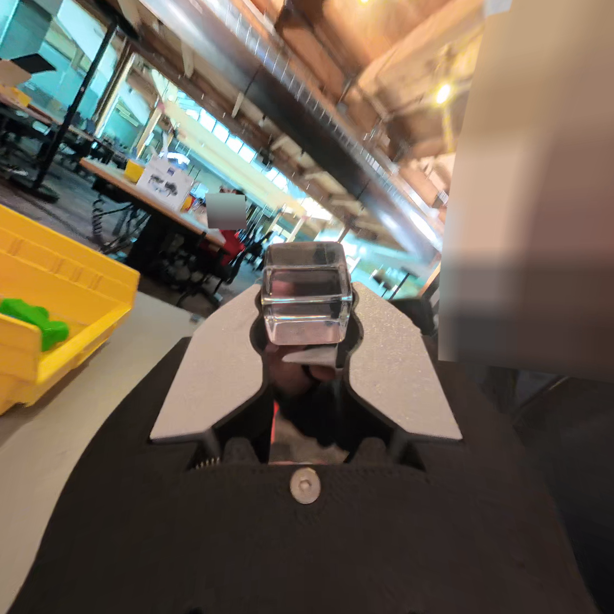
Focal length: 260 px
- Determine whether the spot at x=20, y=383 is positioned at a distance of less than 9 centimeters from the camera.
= Nope.
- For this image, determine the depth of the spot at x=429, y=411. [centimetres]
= 6.7
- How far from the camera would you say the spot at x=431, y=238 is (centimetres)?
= 471.0
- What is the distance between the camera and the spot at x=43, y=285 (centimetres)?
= 35.0
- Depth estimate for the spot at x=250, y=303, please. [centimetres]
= 10.8
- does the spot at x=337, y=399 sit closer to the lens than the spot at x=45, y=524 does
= Nope.
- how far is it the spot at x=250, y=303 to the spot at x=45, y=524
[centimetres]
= 23.4
